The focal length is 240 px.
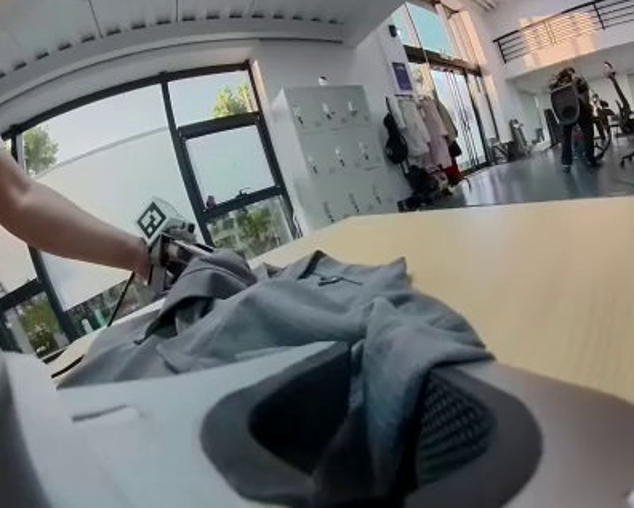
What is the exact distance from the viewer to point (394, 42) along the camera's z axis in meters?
2.757

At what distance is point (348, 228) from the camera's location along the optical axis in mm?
749

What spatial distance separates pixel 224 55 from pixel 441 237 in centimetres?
288.9

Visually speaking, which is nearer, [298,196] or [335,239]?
[335,239]

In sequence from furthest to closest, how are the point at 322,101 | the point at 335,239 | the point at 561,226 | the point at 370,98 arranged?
the point at 370,98 > the point at 322,101 > the point at 335,239 > the point at 561,226

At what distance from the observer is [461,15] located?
343.9 cm

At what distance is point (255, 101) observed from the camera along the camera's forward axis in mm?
2398

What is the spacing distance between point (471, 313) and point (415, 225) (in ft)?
1.208

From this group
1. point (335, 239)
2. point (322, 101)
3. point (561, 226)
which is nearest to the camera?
point (561, 226)

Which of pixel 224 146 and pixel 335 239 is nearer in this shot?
pixel 335 239

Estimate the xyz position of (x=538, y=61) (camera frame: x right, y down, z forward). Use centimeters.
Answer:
(495.7, -445.8, 300.2)

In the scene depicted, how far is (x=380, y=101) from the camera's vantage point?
8.976 ft

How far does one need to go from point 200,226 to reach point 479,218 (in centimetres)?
244.0

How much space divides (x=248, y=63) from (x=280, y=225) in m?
1.909

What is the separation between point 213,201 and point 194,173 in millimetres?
330

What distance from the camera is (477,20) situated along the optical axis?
3385mm

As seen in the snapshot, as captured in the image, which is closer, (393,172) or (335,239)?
(335,239)

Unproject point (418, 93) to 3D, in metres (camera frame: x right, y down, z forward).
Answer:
(1.533, -2.559, 3.092)

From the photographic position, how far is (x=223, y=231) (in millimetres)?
2494

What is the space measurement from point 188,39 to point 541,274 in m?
2.952

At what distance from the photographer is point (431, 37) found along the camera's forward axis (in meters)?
3.425

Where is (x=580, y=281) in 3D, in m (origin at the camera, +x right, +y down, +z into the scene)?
(0.241, 0.035, 0.144)

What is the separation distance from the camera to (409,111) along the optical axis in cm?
254.4
